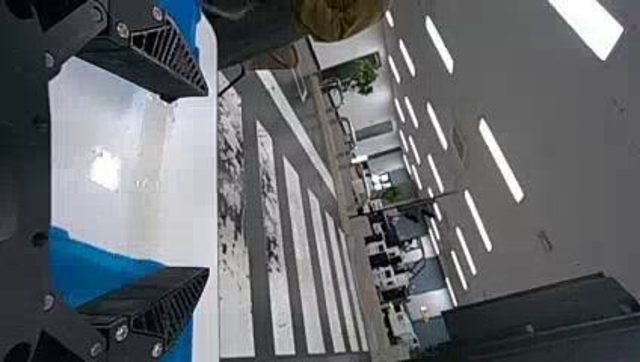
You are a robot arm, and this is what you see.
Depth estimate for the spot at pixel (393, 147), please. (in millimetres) ~8301 millimetres.
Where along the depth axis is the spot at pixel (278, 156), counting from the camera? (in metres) ~3.891 metres.
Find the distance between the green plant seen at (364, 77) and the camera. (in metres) ~8.046 metres.
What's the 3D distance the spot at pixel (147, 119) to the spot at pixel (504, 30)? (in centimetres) ~401.5 centimetres.
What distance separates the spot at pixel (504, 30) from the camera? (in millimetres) ~3504 millimetres.
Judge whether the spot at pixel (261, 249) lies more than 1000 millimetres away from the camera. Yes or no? Yes.
